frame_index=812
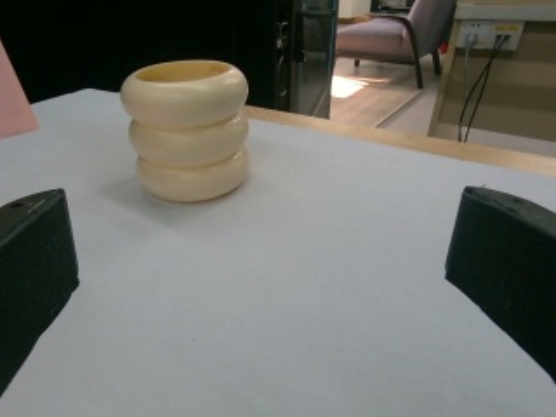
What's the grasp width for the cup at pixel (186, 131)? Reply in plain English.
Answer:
9.6 centimetres, roughly.
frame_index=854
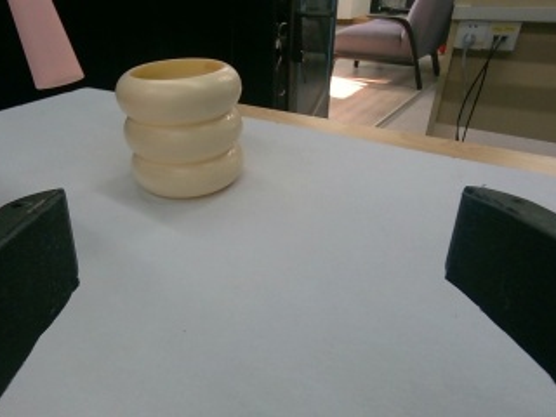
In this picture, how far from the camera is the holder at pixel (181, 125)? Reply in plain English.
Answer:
Approximately 28.9 centimetres.
